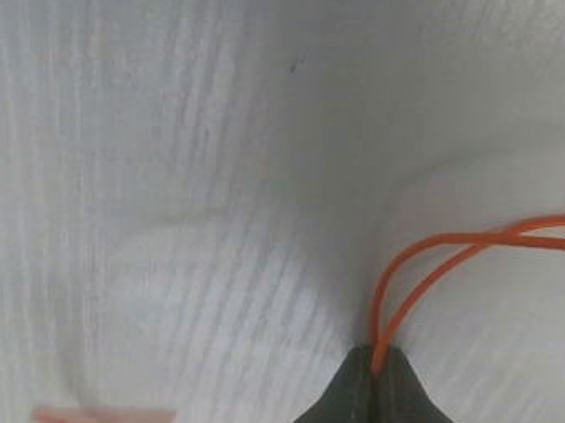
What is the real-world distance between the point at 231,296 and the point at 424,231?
0.04 metres

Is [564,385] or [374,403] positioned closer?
[374,403]

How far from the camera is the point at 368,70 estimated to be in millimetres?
112

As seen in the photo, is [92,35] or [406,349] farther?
[406,349]

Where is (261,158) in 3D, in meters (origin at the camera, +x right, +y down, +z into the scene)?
(-0.003, -0.009, 0.122)

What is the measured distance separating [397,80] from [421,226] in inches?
1.17

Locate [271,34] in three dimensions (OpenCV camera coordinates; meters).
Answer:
(-0.001, -0.028, 0.110)

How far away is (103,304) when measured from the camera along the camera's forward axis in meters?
0.14

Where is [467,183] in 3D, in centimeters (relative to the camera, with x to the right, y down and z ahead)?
(3.5, -0.5, 12.0)

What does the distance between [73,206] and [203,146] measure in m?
0.03

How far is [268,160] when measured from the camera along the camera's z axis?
4.80 inches

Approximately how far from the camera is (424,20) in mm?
107

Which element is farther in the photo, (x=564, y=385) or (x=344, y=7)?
(x=564, y=385)

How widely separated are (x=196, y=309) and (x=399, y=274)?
44 millimetres

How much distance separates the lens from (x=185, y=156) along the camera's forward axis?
12.3cm

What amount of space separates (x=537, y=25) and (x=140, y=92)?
6.7 cm

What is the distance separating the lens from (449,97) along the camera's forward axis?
113 millimetres

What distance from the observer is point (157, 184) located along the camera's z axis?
0.13m

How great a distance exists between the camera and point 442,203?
4.84 inches

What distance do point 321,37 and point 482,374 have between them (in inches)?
3.35

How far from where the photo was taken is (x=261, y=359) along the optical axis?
0.484ft
